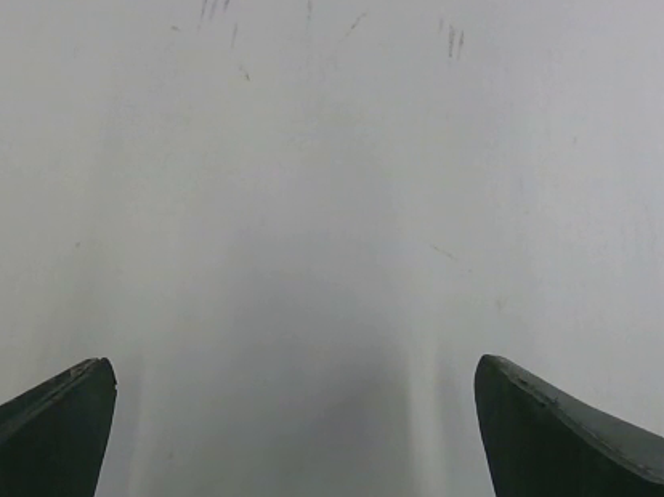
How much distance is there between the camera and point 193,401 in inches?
7.06

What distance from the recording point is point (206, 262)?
200mm

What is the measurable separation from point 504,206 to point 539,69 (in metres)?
0.062

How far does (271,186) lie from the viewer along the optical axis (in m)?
0.214

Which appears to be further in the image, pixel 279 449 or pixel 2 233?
pixel 2 233

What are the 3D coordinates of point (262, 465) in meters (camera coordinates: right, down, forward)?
(-0.020, 0.061, 0.172)

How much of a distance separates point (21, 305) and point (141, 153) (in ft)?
0.217

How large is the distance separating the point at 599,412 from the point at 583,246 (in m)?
0.110

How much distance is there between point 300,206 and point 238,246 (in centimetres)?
2.5

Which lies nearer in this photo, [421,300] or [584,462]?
[584,462]

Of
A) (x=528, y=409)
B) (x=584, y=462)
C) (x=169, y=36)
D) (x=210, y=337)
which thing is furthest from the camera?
(x=169, y=36)

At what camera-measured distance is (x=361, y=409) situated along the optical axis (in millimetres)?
181

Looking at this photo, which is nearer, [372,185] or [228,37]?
[372,185]

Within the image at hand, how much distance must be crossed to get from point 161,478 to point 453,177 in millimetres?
135

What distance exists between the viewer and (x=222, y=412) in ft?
0.585

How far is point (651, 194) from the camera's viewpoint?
219mm

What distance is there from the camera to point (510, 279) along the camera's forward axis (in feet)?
0.663

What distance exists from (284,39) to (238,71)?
0.023m

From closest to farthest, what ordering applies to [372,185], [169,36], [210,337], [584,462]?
1. [584,462]
2. [210,337]
3. [372,185]
4. [169,36]

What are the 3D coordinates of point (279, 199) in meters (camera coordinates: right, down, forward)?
(-0.018, -0.016, 0.212)

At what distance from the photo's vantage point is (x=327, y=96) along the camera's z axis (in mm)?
233

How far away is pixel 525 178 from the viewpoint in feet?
0.721

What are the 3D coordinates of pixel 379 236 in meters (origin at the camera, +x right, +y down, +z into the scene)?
(0.015, -0.004, 0.207)
